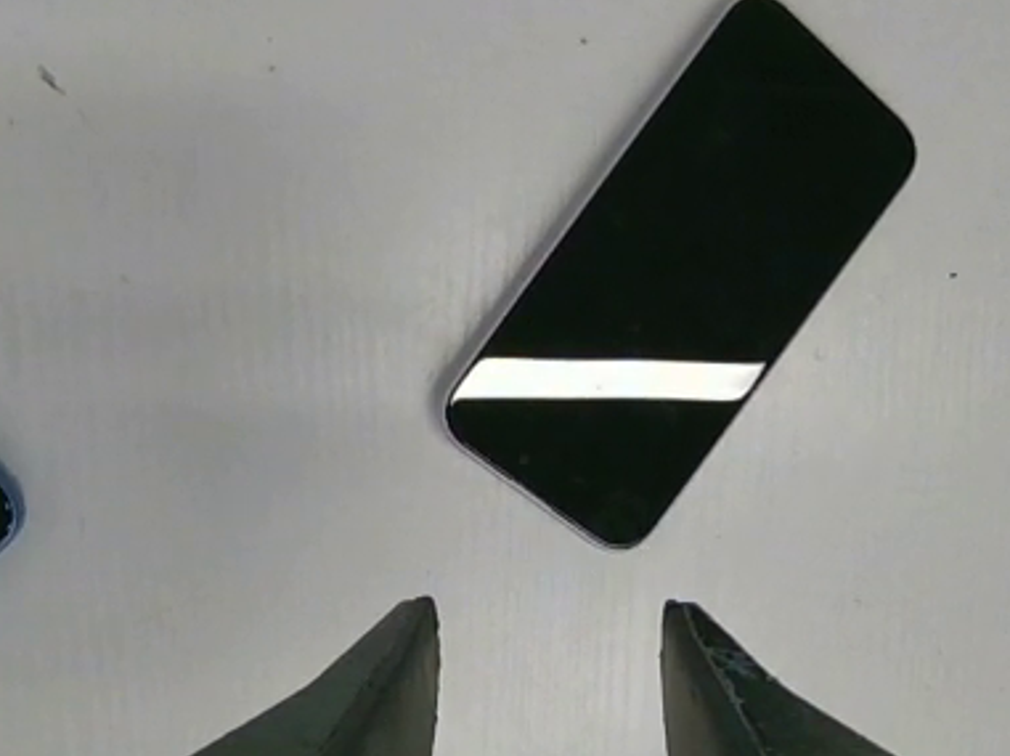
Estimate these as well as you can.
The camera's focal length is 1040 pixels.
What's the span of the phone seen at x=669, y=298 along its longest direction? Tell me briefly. Roughly 142 millimeters.
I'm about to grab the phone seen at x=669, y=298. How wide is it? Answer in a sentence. I'd say 67 millimeters.
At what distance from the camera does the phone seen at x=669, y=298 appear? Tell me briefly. Approximately 282 millimeters.
